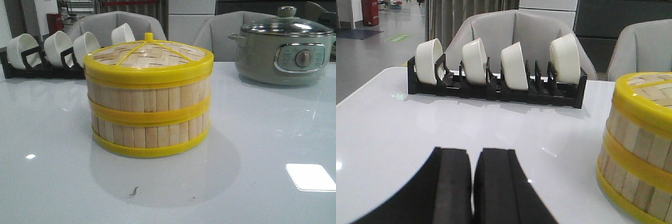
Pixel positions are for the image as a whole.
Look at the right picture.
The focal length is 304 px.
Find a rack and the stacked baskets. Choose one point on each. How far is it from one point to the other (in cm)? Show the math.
Rack: at (498, 84), depth: about 75.2 cm
Stacked baskets: at (640, 152), depth: about 35.5 cm
Offset in the image plane: about 16.7 cm
Depth offset = 75.2 - 35.5 = 39.7 cm
Straight-line distance = sqrt(offset in the image plane^2 + depth offset^2) = sqrt(16.7^2 + 39.7^2) = 43.1 cm
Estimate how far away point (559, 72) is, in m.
0.685
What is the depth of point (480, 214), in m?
0.081
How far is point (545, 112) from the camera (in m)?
0.664
